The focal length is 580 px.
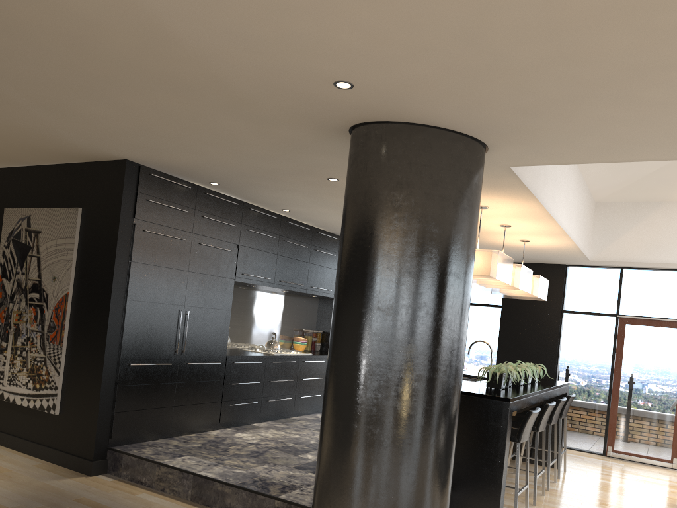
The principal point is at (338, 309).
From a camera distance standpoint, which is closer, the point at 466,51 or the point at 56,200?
the point at 466,51

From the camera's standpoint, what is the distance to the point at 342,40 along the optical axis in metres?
2.50

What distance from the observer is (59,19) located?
2579 millimetres

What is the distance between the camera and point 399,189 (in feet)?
11.2

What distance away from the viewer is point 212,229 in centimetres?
600

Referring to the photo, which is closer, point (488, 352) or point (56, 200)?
point (56, 200)

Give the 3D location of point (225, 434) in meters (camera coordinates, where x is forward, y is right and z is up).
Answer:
(6.16, -1.20, -1.31)

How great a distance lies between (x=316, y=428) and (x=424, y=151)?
4371 millimetres

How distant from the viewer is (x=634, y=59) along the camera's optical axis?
2402 mm

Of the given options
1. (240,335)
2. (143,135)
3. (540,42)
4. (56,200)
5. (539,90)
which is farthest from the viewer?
(240,335)

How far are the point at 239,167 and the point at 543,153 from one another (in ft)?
8.10

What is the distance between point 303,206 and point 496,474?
342 cm

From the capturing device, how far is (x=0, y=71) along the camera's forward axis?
3279mm

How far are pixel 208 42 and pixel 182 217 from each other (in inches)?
123

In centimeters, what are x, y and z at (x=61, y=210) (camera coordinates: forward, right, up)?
(538, -255, 92)

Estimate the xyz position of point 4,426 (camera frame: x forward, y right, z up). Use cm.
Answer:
(564, -323, -113)

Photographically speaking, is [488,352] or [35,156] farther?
[488,352]

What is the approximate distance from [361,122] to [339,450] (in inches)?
76.9

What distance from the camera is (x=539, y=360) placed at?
8.86 metres

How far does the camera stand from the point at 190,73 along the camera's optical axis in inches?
119

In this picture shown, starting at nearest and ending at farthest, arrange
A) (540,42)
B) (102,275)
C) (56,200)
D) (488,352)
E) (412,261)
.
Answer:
(540,42) < (412,261) < (102,275) < (56,200) < (488,352)

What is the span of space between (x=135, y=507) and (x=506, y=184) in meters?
3.74

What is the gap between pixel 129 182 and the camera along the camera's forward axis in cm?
508
